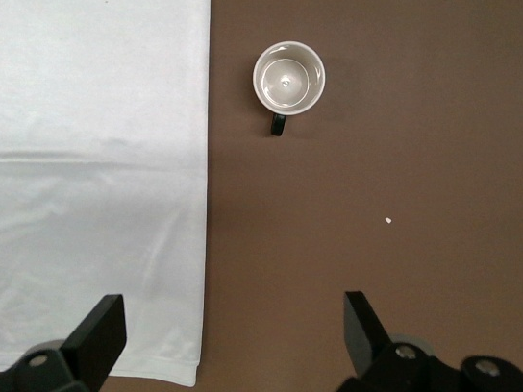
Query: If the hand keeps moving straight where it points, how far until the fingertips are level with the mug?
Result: About 41.8cm.
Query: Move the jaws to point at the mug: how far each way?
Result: 5.8cm to the right and 15.2cm up.
